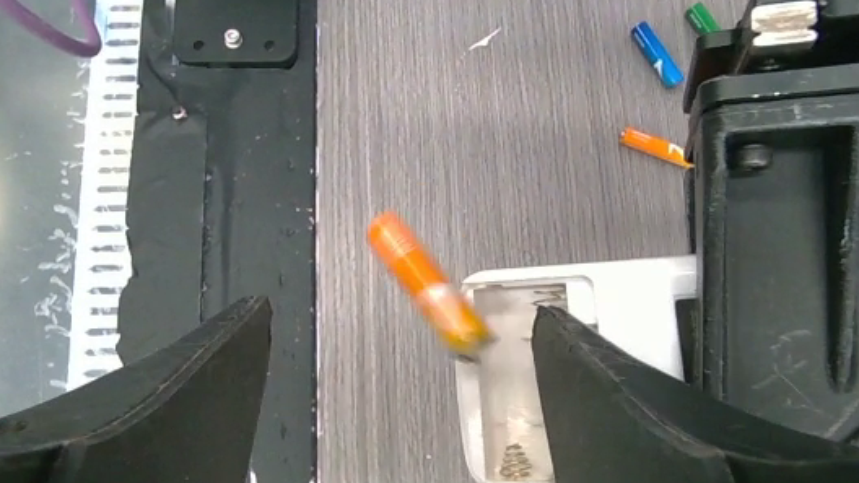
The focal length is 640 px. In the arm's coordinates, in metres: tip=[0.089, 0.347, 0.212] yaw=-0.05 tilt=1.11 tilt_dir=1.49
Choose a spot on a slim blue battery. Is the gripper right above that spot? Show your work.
Slim blue battery: at (646, 41)
Where the gripper would land: (385, 356)
Gap right in the picture ≈ 0.151 m
Gap up in the picture ≈ 0.184 m
Picture right, in the arm's axes = (cos(yaw), sin(yaw)) = (cos(-0.05), sin(-0.05)) = (0.999, -0.050)
Picture up, in the arm's axes = (-sin(yaw), cos(yaw)) = (0.050, 0.999)
Move = gap right * picture right + gap up * picture up = 0.151 * (0.999, -0.050) + 0.184 * (0.050, 0.999) = (0.160, 0.176) m
Goal = tip + move = (0.089, 0.347) + (0.160, 0.176) = (0.249, 0.523) m
Length of the move = sqrt(0.160^2 + 0.176^2) = 0.238 m
Lined up (within 0.02 m)? 0.238 >= 0.02, so no
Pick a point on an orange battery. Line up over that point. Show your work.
Orange battery: at (632, 139)
Where the gripper would land: (385, 356)
Gap right in the picture ≈ 0.138 m
Gap up in the picture ≈ 0.123 m
Picture right, in the arm's axes = (cos(yaw), sin(yaw)) = (cos(-0.05), sin(-0.05)) = (0.999, -0.050)
Picture up, in the arm's axes = (-sin(yaw), cos(yaw)) = (0.050, 0.999)
Move = gap right * picture right + gap up * picture up = 0.138 * (0.999, -0.050) + 0.123 * (0.050, 0.999) = (0.144, 0.116) m
Goal = tip + move = (0.089, 0.347) + (0.144, 0.116) = (0.233, 0.463) m
Length of the move = sqrt(0.144^2 + 0.116^2) = 0.185 m
Already lined up (within 0.02 m)? 0.185 >= 0.02, so no
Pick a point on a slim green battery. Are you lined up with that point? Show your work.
Slim green battery: at (697, 17)
Where the gripper would land: (385, 356)
Gap right in the picture ≈ 0.183 m
Gap up in the picture ≈ 0.201 m
Picture right, in the arm's axes = (cos(yaw), sin(yaw)) = (cos(-0.05), sin(-0.05)) = (0.999, -0.050)
Picture up, in the arm's axes = (-sin(yaw), cos(yaw)) = (0.050, 0.999)
Move = gap right * picture right + gap up * picture up = 0.183 * (0.999, -0.050) + 0.201 * (0.050, 0.999) = (0.193, 0.192) m
Goal = tip + move = (0.089, 0.347) + (0.193, 0.192) = (0.282, 0.539) m
Length of the move = sqrt(0.193^2 + 0.192^2) = 0.272 m
Lined up (within 0.02 m)? 0.272 >= 0.02, so no
